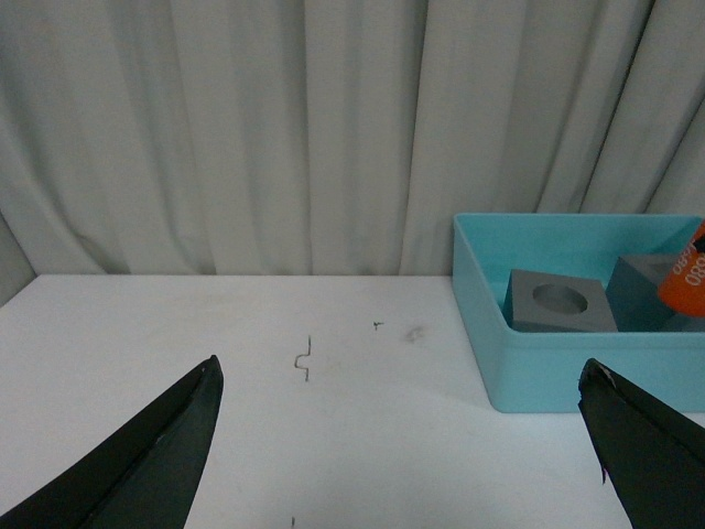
- TCP correction for the blue box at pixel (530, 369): right by 144 mm; down by 191 mm
- the orange cylinder side-to-side offset from the gripper axis: right by 286 mm
- the blue box depth (from camera): 375 mm
